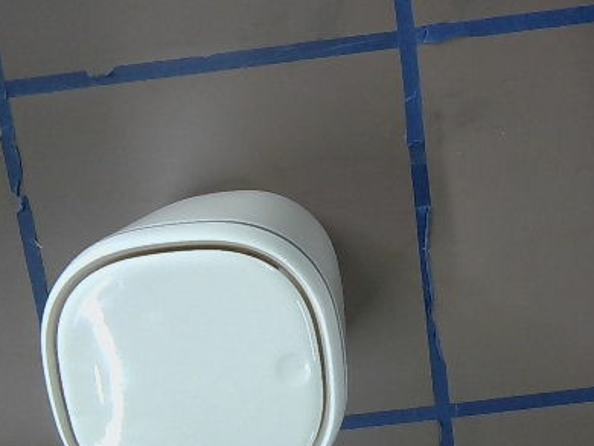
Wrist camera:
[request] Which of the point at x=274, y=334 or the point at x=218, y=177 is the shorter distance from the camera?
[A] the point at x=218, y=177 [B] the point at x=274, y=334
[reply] [B]
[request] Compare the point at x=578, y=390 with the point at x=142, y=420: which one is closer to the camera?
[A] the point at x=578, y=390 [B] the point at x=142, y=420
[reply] [B]
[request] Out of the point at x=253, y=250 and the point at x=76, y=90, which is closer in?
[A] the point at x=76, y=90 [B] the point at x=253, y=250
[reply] [B]
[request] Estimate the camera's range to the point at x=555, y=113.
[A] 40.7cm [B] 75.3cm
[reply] [A]
